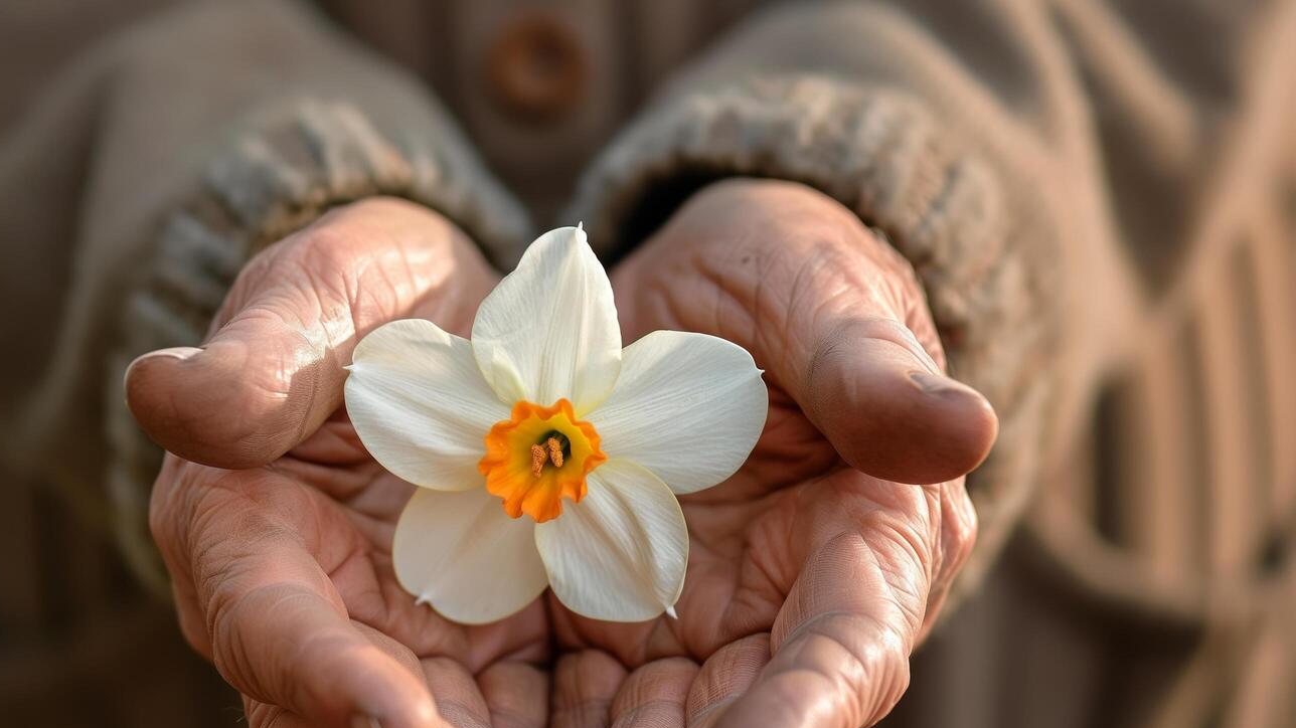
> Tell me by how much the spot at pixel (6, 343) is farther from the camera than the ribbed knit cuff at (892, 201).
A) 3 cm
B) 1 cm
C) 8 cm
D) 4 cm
C) 8 cm
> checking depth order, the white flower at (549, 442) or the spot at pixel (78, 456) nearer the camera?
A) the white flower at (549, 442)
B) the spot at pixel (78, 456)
A) the white flower at (549, 442)
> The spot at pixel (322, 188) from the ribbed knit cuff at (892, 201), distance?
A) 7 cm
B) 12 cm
B) 12 cm
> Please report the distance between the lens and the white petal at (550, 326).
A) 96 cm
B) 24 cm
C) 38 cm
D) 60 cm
C) 38 cm
